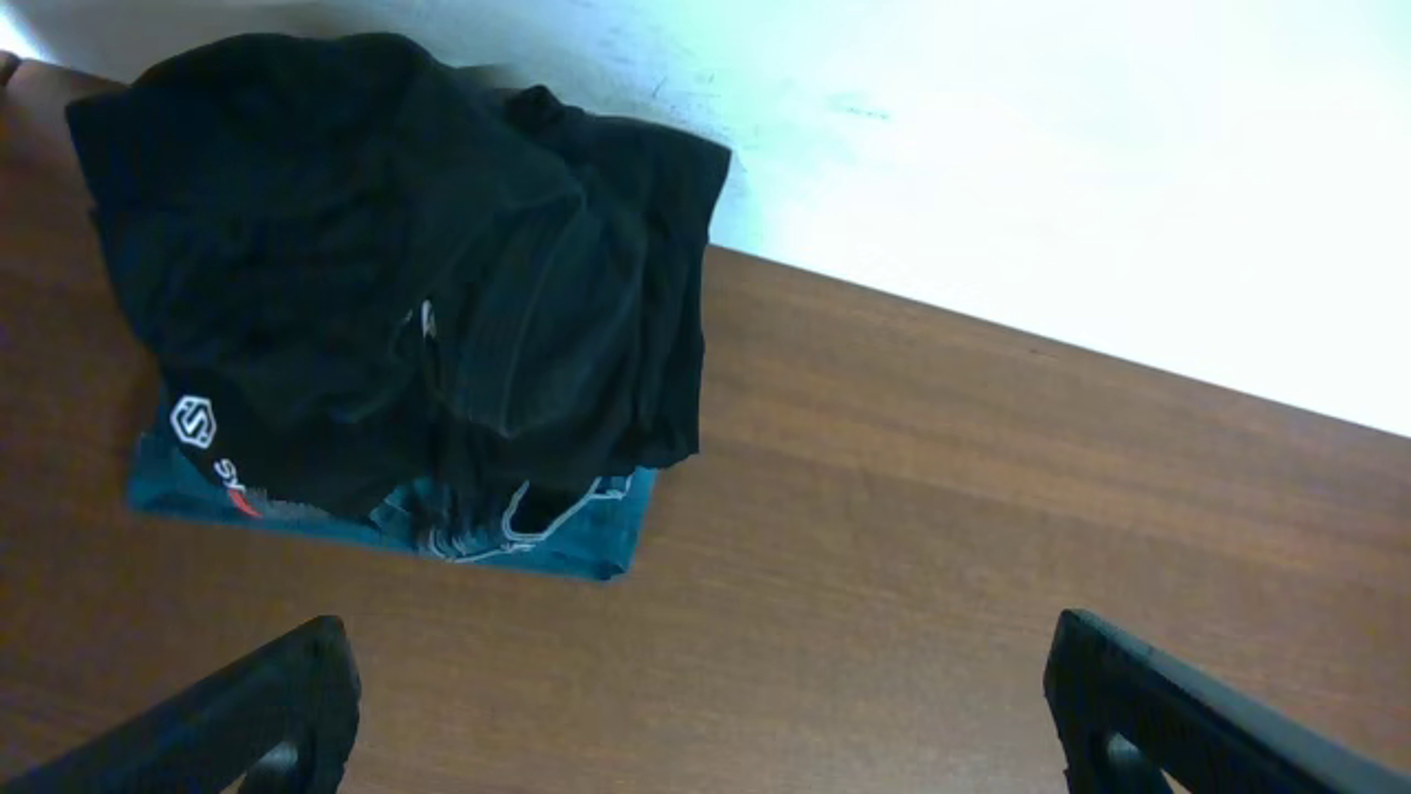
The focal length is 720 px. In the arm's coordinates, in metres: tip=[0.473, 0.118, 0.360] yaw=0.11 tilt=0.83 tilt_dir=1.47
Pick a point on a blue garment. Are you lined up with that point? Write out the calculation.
Blue garment: at (580, 548)
Spot straight below the gripper: (568, 655)
Error right in the image ≈ 0.002 m
Error up in the image ≈ 0.059 m
Image right, in the arm's axes = (cos(yaw), sin(yaw)) = (cos(0.11), sin(0.11)) = (0.994, 0.110)
Image up, in the arm's axes = (-sin(yaw), cos(yaw)) = (-0.110, 0.994)
Move = error right × image right + error up × image up = 0.002 × (0.994, 0.110) + 0.059 × (-0.110, 0.994) = (-0.005, 0.059) m
New position = tip + move = (0.473, 0.118) + (-0.005, 0.059) = (0.468, 0.177) m
Distance to move = √((-0.005)² + 0.059²) = 0.059 m
Lined up (within 0.02 m)? 0.059 ≥ 0.02, so no
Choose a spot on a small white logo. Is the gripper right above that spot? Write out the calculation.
Small white logo: at (192, 415)
Spot straight below the gripper: (568, 655)
Error right in the image ≈ -0.177 m
Error up in the image ≈ 0.097 m
Image right, in the arm's axes = (cos(yaw), sin(yaw)) = (cos(0.11), sin(0.11)) = (0.994, 0.110)
Image up, in the arm's axes = (-sin(yaw), cos(yaw)) = (-0.110, 0.994)
Move = error right × image right + error up × image up = -0.177 × (0.994, 0.110) + 0.097 × (-0.110, 0.994) = (-0.187, 0.077) m
New position = tip + move = (0.473, 0.118) + (-0.187, 0.077) = (0.286, 0.195) m
Distance to move = √((-0.187)² + 0.077²) = 0.202 m
Lined up (within 0.02 m)? 0.202 ≥ 0.02, so no
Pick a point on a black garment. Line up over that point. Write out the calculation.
Black garment: at (331, 188)
Spot straight below the gripper: (568, 655)
Error right in the image ≈ -0.117 m
Error up in the image ≈ 0.175 m
Image right, in the arm's axes = (cos(yaw), sin(yaw)) = (cos(0.11), sin(0.11)) = (0.994, 0.110)
Image up, in the arm's axes = (-sin(yaw), cos(yaw)) = (-0.110, 0.994)
Move = error right × image right + error up × image up = -0.117 × (0.994, 0.110) + 0.175 × (-0.110, 0.994) = (-0.136, 0.161) m
New position = tip + move = (0.473, 0.118) + (-0.136, 0.161) = (0.337, 0.279) m
Distance to move = √((-0.136)² + 0.161²) = 0.211 m
Lined up to begin with (within 0.02 m)? 0.211 ≥ 0.02, so no
